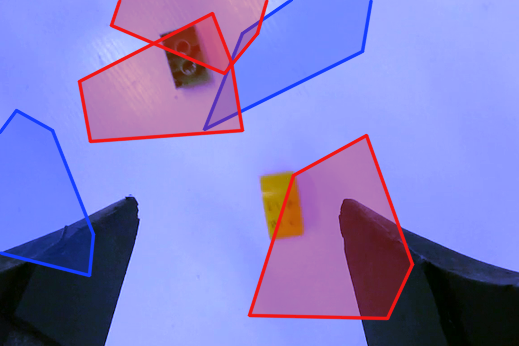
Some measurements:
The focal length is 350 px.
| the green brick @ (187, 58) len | 4.9 cm |
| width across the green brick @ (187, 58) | 3.3 cm |
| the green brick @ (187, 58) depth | 30.1 cm |
